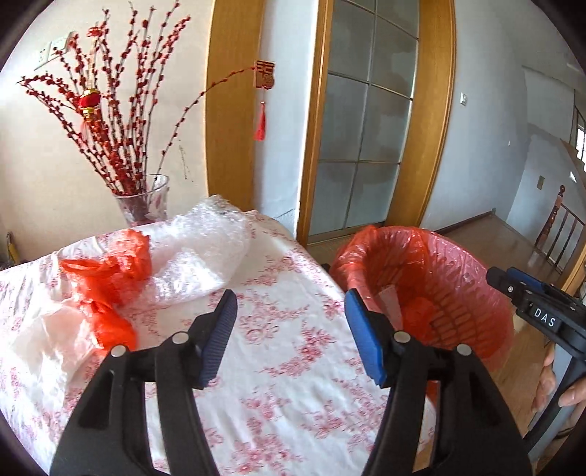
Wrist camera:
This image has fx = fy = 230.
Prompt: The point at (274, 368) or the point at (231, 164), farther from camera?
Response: the point at (231, 164)

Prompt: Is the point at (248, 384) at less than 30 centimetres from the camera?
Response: yes

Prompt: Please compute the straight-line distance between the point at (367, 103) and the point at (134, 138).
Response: about 125.0 centimetres

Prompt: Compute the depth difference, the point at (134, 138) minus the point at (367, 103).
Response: about -76.6 centimetres

